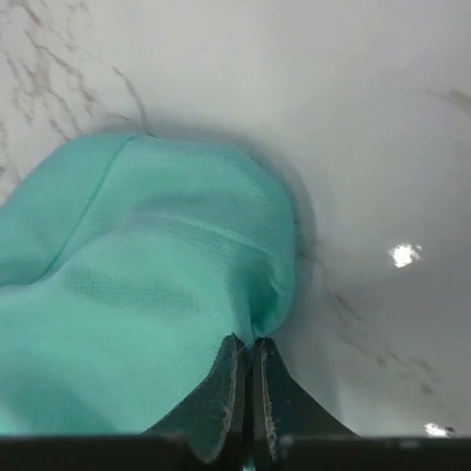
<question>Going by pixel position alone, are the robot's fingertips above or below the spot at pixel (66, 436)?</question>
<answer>The robot's fingertips appear above the spot at pixel (66, 436) in the frame.</answer>
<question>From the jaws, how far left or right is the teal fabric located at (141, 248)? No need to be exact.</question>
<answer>From here, 4 centimetres to the left.</answer>
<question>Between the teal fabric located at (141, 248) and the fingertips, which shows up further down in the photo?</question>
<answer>In the photo, the fingertips appear further down.</answer>
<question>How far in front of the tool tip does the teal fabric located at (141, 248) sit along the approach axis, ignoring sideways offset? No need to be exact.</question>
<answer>Around 3 centimetres forward.</answer>
